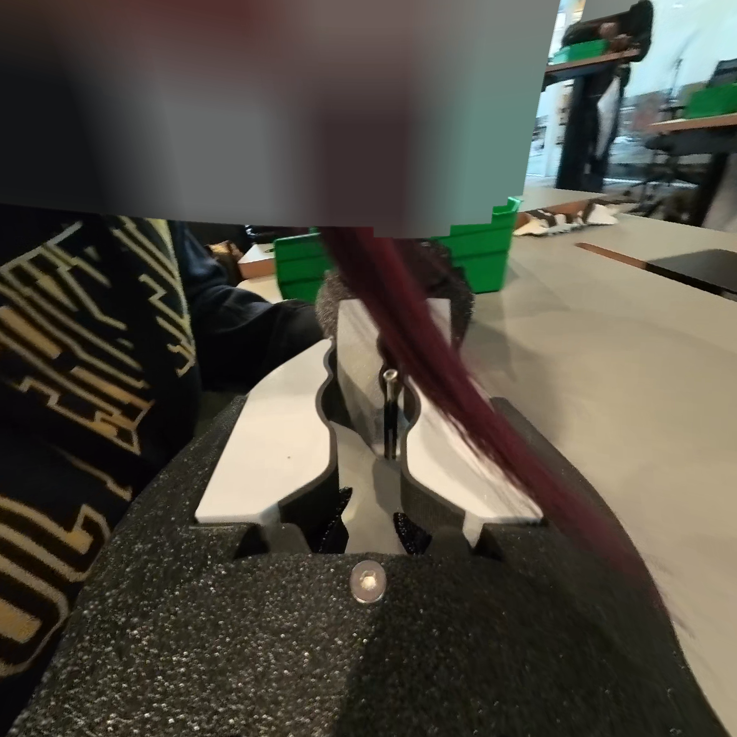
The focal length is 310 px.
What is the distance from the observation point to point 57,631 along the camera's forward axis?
0.353 feet

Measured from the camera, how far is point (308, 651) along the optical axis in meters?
0.041

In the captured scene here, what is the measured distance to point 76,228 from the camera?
6.15 inches

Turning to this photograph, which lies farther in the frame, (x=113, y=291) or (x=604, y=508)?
(x=113, y=291)

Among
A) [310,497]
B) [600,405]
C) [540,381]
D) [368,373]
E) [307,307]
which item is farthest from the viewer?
[307,307]

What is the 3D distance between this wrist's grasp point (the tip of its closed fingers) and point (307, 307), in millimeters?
159

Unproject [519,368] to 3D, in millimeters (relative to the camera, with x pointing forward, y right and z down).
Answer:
(267, 130, 0)

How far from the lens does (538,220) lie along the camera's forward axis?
1.895ft

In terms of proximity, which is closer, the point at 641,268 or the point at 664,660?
the point at 664,660

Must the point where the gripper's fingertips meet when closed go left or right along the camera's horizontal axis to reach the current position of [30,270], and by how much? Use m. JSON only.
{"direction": "left", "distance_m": 0.151}

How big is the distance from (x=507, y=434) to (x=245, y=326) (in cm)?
24.9

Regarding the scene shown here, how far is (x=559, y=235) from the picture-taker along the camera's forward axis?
55.4 centimetres

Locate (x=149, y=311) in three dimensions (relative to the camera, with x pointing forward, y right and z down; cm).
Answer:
(17.6, -12.5, -3.3)

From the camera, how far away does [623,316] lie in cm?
30.7

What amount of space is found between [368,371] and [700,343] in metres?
0.296

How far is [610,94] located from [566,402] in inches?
136.03

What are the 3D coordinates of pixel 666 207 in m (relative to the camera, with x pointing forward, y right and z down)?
(1.977, 1.906, -1.030)

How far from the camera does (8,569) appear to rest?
96 mm

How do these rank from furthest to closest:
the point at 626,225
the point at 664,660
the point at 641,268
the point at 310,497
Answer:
the point at 626,225 > the point at 641,268 > the point at 310,497 > the point at 664,660

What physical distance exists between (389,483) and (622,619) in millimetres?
153

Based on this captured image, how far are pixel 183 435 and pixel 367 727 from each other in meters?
0.198

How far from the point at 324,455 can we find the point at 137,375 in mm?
145

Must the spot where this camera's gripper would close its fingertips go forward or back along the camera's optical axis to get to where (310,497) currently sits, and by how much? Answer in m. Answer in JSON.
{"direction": "back", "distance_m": 0.076}

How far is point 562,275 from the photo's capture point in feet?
1.352

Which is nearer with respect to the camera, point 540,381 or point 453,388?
point 453,388

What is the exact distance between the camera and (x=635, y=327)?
0.949 ft

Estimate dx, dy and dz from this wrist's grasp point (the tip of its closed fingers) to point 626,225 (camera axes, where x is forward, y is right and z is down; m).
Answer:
(0.395, 0.449, -0.239)
